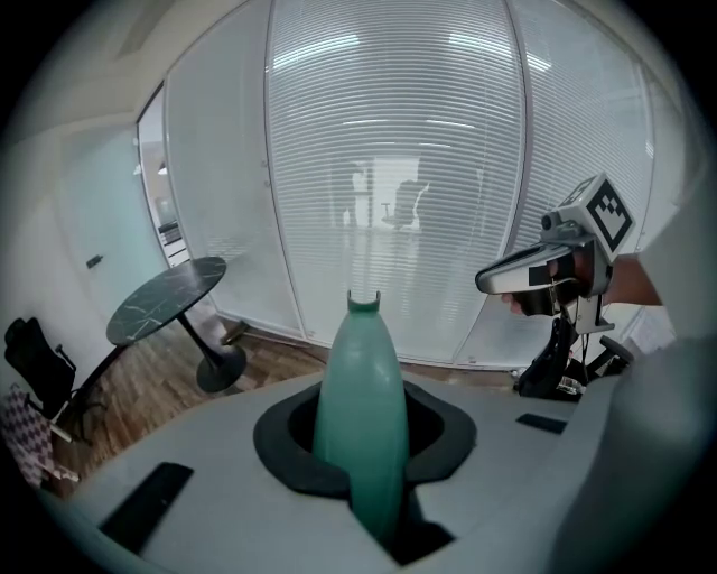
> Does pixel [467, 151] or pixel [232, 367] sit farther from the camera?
Pixel [232, 367] is the farther one.
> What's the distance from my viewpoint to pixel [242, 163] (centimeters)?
That's 64.6 centimetres.
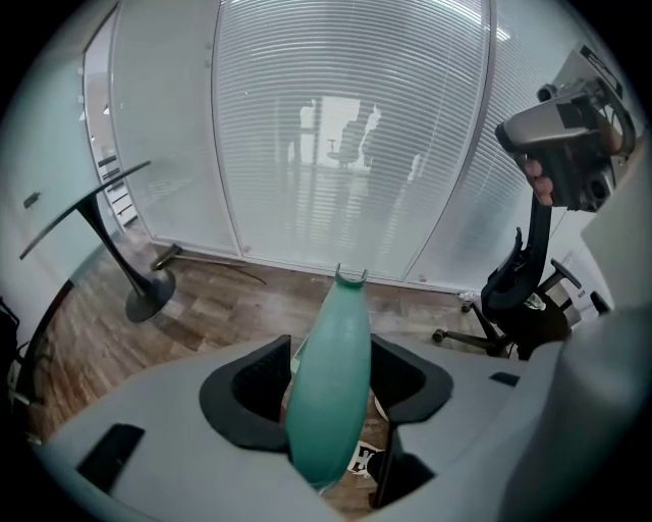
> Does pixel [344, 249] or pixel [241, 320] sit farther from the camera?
Pixel [344, 249] is the farther one.
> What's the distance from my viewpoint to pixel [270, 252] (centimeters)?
That's 93.1 centimetres.
